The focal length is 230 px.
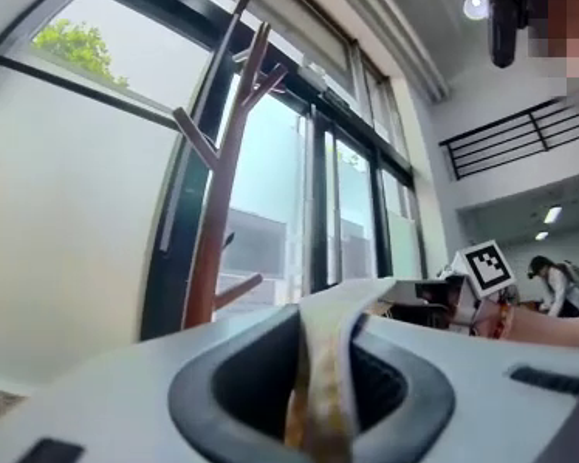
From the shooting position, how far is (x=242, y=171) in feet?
3.792

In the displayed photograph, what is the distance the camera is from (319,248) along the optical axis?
4.552 ft

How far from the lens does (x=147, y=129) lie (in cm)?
88.0

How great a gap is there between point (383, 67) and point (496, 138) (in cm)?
229.3

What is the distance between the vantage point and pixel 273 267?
3.897ft

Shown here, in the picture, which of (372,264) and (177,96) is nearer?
(177,96)

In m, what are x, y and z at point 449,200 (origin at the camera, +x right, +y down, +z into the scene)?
(2.406, -0.403, 3.074)

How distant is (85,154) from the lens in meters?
0.706

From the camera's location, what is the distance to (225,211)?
289 mm

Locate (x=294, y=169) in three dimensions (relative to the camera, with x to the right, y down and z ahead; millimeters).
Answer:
(32, -386, 1423)

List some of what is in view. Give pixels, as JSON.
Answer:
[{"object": "cloth", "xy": [327, 398]}]

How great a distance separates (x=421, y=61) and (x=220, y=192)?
186.77 inches

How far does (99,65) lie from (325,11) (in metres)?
3.065

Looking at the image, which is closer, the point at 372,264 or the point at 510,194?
the point at 372,264

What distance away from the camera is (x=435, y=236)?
2470 millimetres

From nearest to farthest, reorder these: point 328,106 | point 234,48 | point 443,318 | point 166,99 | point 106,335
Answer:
point 443,318 → point 106,335 → point 166,99 → point 234,48 → point 328,106

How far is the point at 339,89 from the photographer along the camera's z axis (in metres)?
2.296

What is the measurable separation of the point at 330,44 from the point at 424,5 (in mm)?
2643
